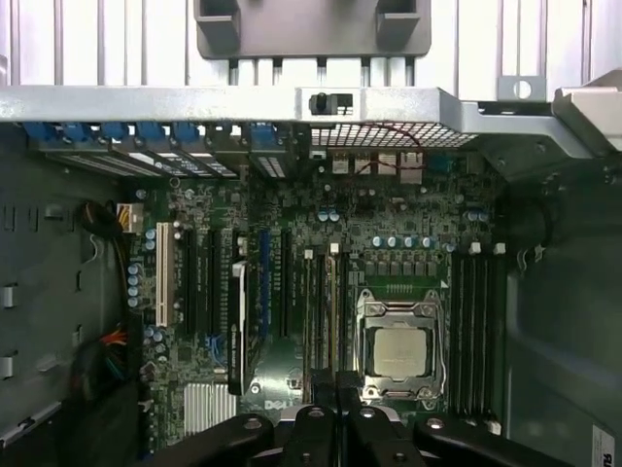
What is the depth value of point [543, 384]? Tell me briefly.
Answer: Around 27.4 cm.
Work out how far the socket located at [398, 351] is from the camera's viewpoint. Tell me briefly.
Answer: Around 32.0 cm.
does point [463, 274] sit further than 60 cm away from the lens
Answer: no
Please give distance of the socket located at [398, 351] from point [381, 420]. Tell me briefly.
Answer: Around 22.4 cm, point to point.
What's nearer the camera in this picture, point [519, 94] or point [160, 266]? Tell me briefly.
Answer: Looks like point [519, 94].
